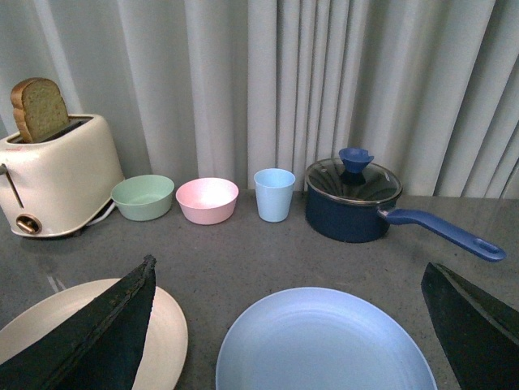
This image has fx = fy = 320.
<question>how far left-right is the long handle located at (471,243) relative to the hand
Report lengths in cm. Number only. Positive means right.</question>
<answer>26.5</answer>
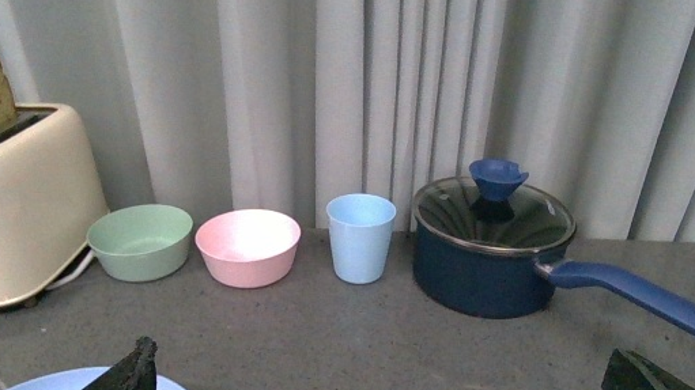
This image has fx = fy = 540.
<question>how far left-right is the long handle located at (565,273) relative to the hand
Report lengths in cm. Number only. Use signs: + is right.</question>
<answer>20.5</answer>
